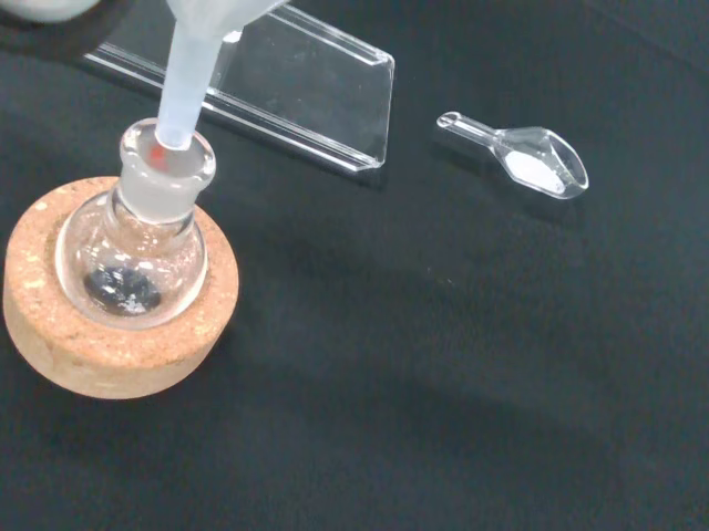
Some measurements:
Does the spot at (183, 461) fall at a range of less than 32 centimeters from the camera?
Yep
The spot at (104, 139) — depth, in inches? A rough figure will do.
12 inches
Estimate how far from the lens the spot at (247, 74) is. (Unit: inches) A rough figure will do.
14 inches
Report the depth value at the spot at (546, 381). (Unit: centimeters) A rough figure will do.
35 centimeters
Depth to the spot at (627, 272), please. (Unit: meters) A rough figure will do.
0.43 meters
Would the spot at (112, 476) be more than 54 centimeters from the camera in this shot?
Nope
